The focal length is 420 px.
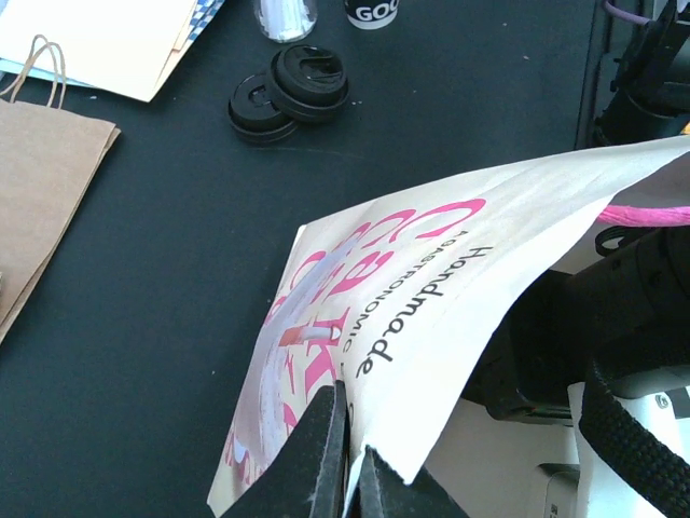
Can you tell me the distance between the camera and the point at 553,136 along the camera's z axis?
1.375 feet

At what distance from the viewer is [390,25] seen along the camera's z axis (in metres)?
0.504

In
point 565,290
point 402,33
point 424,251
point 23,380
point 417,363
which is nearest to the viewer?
point 417,363

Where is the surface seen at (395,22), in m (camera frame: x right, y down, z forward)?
(0.058, -0.287, 0.505)

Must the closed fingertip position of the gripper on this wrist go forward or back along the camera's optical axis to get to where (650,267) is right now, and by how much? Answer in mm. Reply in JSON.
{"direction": "forward", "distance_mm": 51}

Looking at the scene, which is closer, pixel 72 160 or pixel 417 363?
pixel 417 363

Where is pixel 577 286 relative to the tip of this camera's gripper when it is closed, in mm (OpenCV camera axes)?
(97, -22, 82)

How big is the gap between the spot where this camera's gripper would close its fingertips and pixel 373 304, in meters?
0.025

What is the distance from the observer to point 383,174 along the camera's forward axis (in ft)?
1.400

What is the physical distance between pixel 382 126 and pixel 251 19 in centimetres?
24.4

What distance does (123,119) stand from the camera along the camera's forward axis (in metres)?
0.499

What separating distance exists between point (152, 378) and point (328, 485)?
0.370m

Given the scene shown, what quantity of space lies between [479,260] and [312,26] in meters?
0.513

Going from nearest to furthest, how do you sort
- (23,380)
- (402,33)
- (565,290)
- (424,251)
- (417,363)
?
(417,363)
(424,251)
(565,290)
(23,380)
(402,33)

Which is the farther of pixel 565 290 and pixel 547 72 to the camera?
pixel 547 72

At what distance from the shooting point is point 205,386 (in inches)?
14.50

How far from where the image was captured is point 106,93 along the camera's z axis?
0.517 meters

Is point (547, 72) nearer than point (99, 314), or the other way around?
point (99, 314)

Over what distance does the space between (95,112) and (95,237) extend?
17.5cm

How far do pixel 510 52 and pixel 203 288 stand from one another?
1.363ft

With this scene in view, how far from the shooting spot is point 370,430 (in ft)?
0.229

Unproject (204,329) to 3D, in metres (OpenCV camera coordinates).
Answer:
(-0.131, 0.063, 0.388)

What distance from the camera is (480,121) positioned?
43.7cm

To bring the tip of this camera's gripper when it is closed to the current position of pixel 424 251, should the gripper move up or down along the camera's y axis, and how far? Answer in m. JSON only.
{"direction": "up", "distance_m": 0.036}

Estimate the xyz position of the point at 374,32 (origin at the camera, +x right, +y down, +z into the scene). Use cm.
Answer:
(3.3, -27.3, 50.3)

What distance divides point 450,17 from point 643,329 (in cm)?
46.9

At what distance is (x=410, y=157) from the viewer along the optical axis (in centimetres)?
43.1
